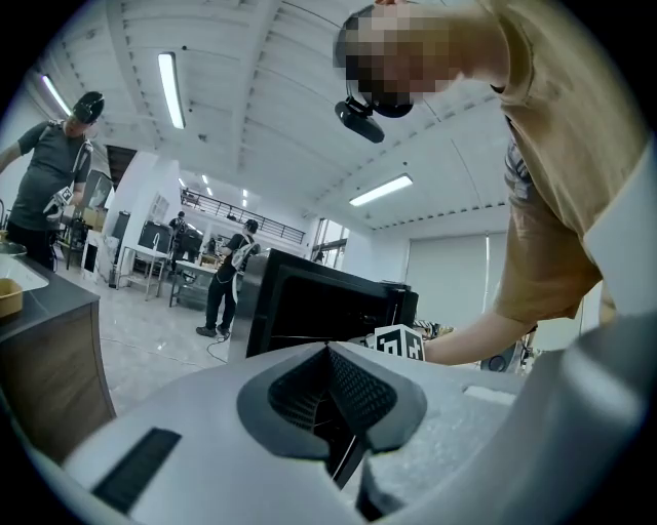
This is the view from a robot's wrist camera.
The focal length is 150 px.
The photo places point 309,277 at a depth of 0.9ft.
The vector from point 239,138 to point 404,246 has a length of 12.9ft.
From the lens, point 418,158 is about 5.6ft away.
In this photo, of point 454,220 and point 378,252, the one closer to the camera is point 454,220.
